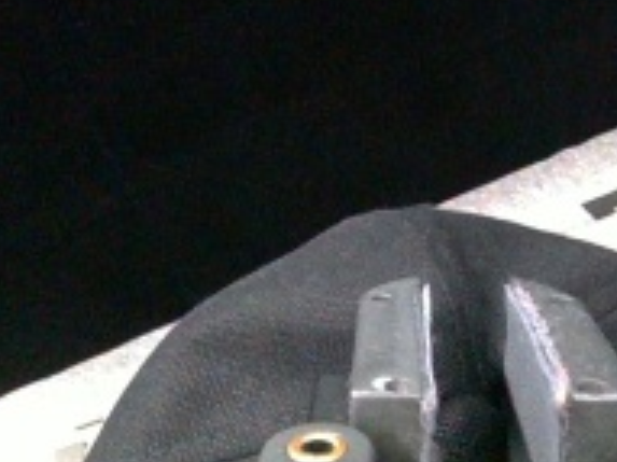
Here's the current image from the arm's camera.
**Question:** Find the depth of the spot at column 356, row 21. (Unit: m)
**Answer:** approx. 1.041 m

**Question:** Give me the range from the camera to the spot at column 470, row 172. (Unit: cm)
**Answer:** approx. 127.0 cm

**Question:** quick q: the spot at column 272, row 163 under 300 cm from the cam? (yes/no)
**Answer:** yes

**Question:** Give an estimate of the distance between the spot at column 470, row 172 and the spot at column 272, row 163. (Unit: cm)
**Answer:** approx. 37.3 cm

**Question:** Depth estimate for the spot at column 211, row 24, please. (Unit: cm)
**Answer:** approx. 98.8 cm

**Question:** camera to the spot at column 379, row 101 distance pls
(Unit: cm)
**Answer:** approx. 112.9 cm

